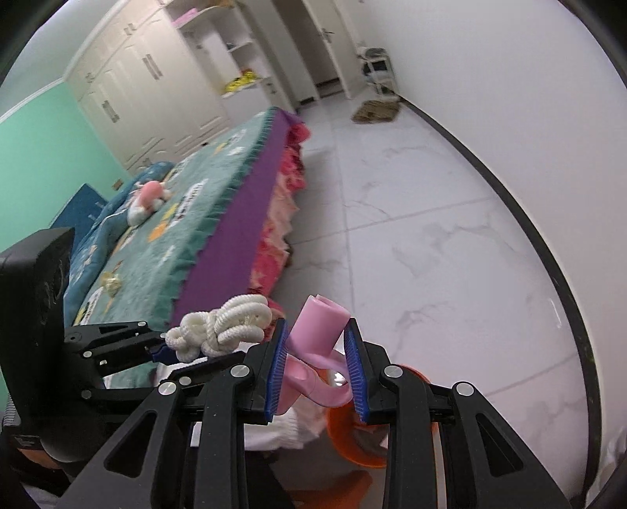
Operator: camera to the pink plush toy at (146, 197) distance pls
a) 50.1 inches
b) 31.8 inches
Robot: b)
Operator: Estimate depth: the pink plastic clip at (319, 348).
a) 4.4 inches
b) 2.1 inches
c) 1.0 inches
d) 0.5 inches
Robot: a)
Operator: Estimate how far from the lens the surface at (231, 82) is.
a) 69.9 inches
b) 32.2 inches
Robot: a)
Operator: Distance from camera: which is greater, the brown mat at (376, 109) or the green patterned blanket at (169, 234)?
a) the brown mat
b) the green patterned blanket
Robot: a)
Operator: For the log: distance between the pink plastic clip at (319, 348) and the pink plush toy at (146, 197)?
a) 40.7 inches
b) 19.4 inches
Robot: a)
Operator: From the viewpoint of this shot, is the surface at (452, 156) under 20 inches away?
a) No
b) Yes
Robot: a)
